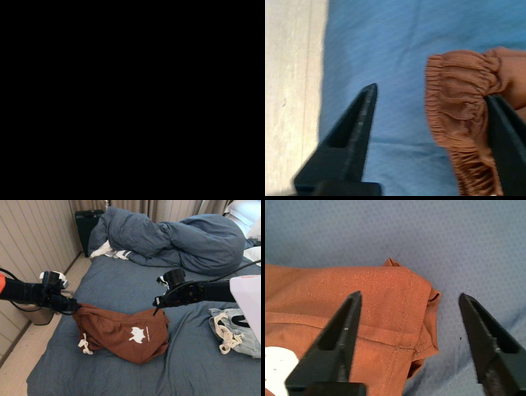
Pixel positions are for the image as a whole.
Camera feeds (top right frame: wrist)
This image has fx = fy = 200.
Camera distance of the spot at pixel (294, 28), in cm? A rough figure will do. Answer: Maybe 86 cm.
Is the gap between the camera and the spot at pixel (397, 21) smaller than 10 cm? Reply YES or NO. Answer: NO
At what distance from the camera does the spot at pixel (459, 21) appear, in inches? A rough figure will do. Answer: Approximately 8 in.
